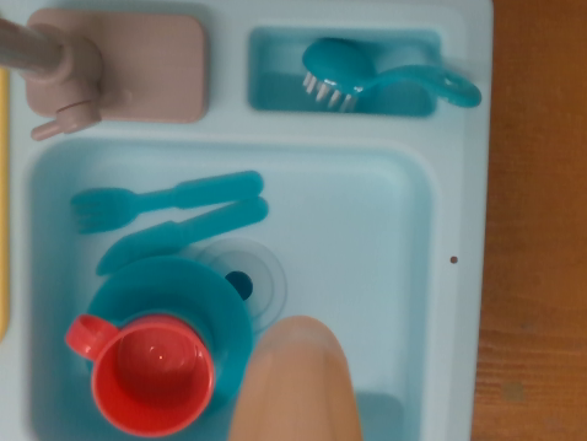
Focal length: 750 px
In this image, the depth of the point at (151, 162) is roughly 428 millimetres.
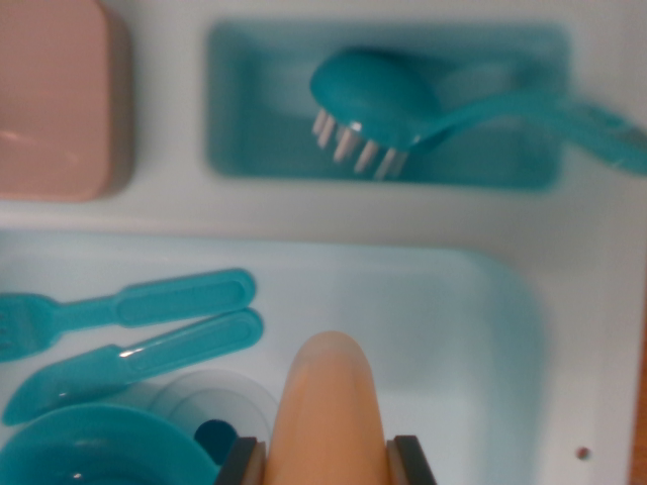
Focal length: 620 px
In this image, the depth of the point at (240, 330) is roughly 227 millimetres.
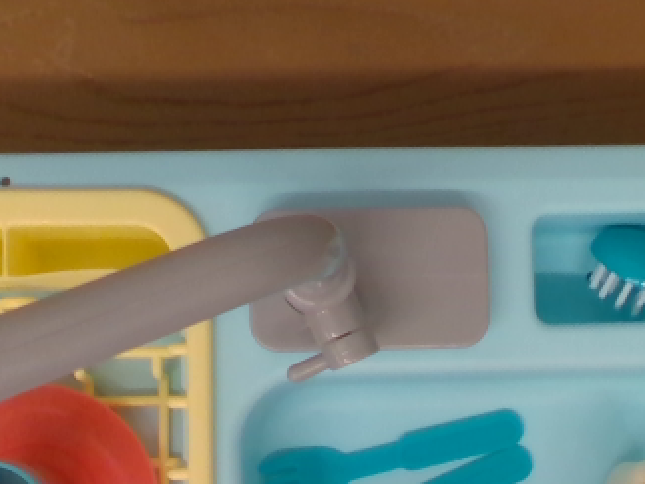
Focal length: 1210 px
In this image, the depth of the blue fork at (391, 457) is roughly 485 millimetres.
